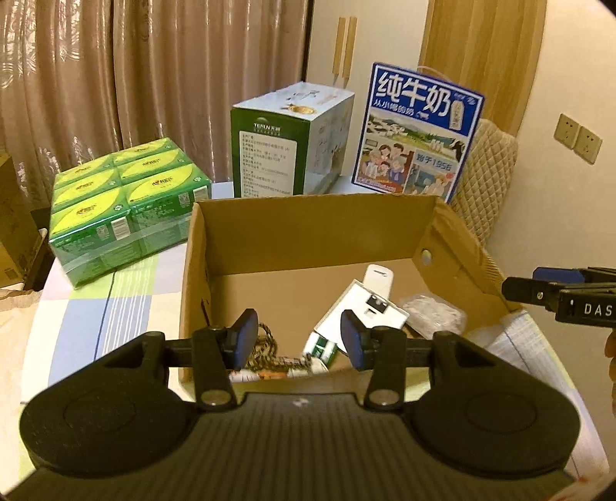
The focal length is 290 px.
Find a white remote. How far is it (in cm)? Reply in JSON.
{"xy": [379, 279], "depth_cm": 40.4}
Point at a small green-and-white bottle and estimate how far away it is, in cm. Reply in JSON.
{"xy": [321, 349], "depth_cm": 30.9}
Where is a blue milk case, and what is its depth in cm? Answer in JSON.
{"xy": [419, 130], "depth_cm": 50.0}
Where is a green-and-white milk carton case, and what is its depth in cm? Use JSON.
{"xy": [288, 143], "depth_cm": 37.8}
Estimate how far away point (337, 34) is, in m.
0.778
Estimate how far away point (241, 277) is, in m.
0.401
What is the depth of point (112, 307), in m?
0.334
